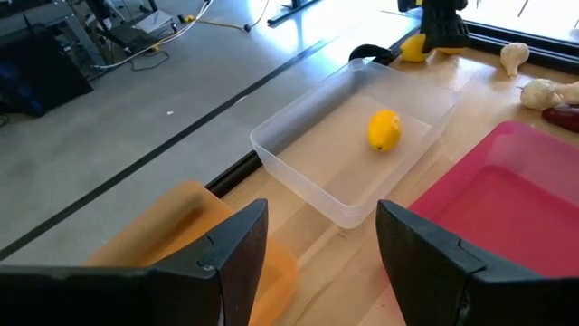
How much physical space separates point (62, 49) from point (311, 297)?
2655 mm

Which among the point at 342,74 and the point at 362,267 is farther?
the point at 342,74

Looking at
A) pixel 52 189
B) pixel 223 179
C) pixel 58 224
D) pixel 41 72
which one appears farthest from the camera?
pixel 41 72

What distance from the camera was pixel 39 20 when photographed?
6.921ft

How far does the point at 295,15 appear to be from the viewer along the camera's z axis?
9.000 ft

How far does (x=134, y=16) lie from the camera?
2795 mm

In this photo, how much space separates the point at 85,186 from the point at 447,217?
1906mm

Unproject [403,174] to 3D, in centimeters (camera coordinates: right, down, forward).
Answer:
(15.2, 1.2, 40.2)

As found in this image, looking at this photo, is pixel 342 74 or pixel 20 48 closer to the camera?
pixel 342 74

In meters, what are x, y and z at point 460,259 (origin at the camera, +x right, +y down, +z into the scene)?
(0.037, 0.021, 0.064)

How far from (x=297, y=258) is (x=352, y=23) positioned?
2616 mm

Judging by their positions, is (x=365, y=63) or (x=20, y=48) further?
(x=20, y=48)

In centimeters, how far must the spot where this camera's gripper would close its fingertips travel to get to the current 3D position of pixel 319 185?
30.7

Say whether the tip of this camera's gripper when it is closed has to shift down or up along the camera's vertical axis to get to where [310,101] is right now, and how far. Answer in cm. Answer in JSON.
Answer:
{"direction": "up", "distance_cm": 12.0}

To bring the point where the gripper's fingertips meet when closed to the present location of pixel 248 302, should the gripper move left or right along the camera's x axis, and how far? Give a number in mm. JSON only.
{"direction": "left", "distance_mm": 23}

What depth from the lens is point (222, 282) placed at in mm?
62

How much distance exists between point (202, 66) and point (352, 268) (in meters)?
2.37

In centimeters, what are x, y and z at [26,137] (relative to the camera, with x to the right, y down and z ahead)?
(-187.5, -20.0, 204.8)

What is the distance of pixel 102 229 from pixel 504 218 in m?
1.66

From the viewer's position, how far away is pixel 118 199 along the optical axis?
1.57 meters

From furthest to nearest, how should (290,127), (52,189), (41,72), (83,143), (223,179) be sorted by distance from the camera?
(41,72)
(83,143)
(52,189)
(290,127)
(223,179)

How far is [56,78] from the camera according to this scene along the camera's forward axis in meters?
2.17

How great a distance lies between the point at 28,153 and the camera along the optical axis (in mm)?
1926

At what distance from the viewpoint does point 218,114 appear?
6.375 feet

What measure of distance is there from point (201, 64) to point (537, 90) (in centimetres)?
235.3

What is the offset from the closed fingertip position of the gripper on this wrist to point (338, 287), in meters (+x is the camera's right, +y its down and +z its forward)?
(0.041, 0.115, 0.213)

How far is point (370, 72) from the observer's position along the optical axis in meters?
0.50
